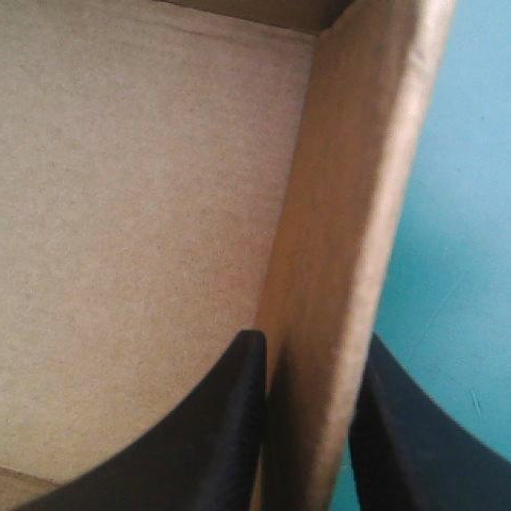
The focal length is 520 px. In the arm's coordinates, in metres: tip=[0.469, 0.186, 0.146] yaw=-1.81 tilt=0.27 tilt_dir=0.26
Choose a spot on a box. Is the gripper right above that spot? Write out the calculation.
Box: at (185, 172)
Spot straight below the gripper: (307, 369)
Offset right in the image: about -0.045 m
Offset up in the image: about 0.044 m
Image right, in the arm's axes = (cos(yaw), sin(yaw)) = (cos(-1.81), sin(-1.81)) = (-0.237, -0.972)
Image up, in the arm's axes = (-sin(yaw), cos(yaw)) = (0.972, -0.237)
Move = offset right * image right + offset up * image up = -0.045 * (-0.237, -0.972) + 0.044 * (0.972, -0.237) = (0.053, 0.033) m
Goal = tip + move = (0.469, 0.186) + (0.053, 0.033) = (0.522, 0.219) m
Distance to move = sqrt(0.053^2 + 0.033^2) = 0.062 m
Lined up (within 0.02 m)? 0.062 >= 0.02, so no
